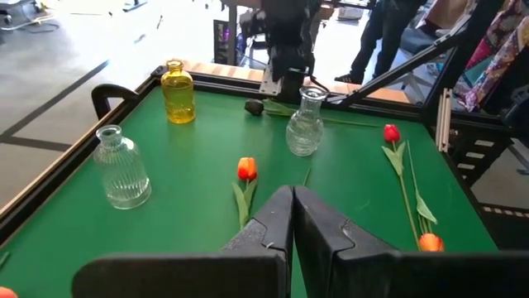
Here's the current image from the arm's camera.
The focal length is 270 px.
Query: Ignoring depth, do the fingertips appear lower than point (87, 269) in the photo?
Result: no
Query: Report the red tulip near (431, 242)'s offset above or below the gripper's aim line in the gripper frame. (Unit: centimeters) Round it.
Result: down 20 centimeters
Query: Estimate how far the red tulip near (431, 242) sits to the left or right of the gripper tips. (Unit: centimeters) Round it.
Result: right 23 centimeters
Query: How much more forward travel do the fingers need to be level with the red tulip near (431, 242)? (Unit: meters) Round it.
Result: about 0.22 meters
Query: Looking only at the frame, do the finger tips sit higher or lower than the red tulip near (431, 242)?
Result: higher
